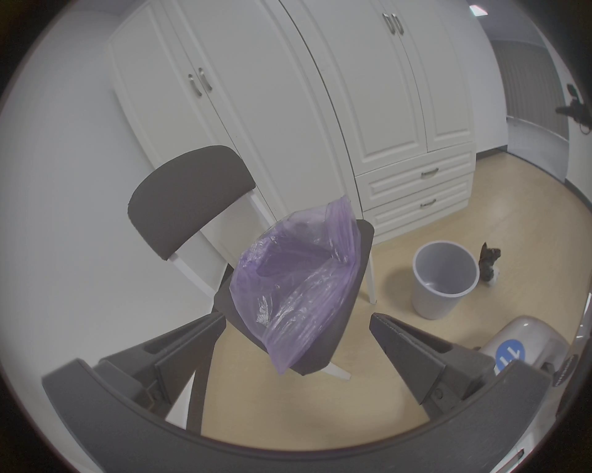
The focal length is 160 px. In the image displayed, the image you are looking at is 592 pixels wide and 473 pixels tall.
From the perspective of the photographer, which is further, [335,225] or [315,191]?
[315,191]

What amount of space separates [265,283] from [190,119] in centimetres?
67.6

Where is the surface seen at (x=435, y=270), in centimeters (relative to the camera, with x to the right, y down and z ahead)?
(57.0, 13.6, 51.6)

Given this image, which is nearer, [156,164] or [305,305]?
[305,305]

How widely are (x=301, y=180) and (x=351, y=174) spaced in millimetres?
216

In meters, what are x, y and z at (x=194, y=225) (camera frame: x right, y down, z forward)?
(-0.274, -0.032, 0.388)

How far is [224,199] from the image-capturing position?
45.4 cm

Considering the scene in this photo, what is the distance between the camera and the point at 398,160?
593mm

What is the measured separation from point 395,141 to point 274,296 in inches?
29.07

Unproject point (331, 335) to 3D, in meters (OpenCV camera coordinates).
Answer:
(0.058, 0.157, 0.229)

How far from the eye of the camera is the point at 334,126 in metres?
0.520

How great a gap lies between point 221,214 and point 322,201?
478 millimetres

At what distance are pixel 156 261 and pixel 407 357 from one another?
0.980m

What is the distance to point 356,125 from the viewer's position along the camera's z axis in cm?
51.6

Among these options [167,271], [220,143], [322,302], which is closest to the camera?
[322,302]

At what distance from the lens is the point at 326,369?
0.889 feet

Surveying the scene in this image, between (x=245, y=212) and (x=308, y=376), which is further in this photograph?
(x=245, y=212)

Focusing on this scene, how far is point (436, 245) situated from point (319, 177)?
52.8 centimetres

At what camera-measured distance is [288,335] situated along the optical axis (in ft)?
0.660

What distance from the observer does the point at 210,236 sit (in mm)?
790

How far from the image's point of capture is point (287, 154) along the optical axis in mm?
581

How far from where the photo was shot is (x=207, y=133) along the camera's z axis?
50.5cm

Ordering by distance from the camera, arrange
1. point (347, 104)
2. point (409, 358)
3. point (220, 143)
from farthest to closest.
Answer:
point (220, 143), point (347, 104), point (409, 358)
